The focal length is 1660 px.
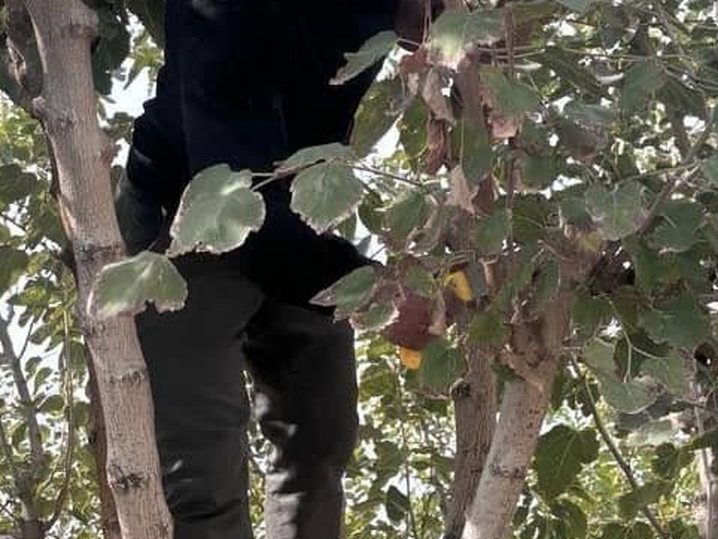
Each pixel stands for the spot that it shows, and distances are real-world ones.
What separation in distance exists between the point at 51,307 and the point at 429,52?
3004 millimetres

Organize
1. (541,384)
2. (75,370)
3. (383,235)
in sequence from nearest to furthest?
(383,235)
(541,384)
(75,370)

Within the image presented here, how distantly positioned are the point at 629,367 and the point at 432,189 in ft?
1.66

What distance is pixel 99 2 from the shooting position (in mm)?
3202

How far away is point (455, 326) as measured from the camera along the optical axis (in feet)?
7.99

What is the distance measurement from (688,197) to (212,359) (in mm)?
889

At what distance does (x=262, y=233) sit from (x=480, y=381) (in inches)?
26.4

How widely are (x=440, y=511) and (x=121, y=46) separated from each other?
2.59 meters

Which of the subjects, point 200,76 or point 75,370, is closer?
point 200,76

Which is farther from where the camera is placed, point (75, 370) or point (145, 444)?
point (75, 370)

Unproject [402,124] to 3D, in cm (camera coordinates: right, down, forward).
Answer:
(6, -20, 235)

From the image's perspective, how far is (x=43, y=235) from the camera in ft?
13.5

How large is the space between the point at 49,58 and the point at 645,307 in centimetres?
94

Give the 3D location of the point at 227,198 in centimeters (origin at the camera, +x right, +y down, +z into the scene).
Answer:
(-15, -8, 183)

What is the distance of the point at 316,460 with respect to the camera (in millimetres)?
3201

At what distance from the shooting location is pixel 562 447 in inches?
122

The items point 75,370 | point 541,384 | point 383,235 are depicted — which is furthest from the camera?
point 75,370

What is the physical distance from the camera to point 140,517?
235cm

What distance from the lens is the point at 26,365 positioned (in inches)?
196

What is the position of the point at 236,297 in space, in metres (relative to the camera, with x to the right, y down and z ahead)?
(-0.22, 0.05, 2.91)

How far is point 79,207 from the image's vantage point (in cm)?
240

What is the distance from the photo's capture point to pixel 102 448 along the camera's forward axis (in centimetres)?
249
